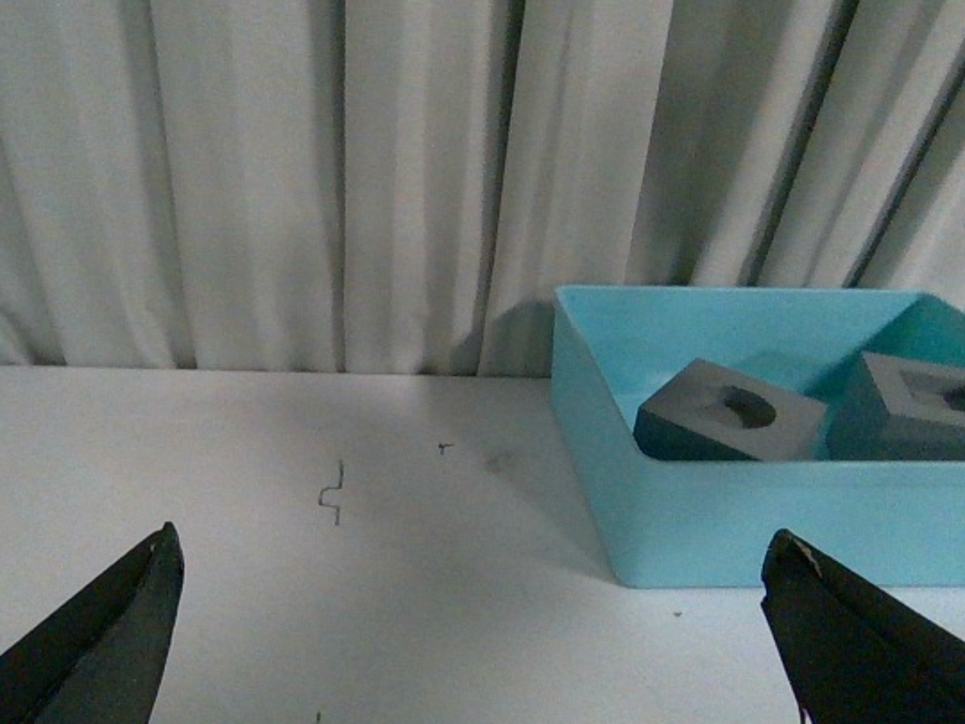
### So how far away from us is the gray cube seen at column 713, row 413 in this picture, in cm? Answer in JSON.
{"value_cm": 46.9}

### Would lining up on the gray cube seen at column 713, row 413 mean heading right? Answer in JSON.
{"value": true}

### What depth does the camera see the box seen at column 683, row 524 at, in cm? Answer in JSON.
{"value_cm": 40.2}

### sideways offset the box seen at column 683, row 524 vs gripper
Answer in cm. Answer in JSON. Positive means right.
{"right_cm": 15.5}

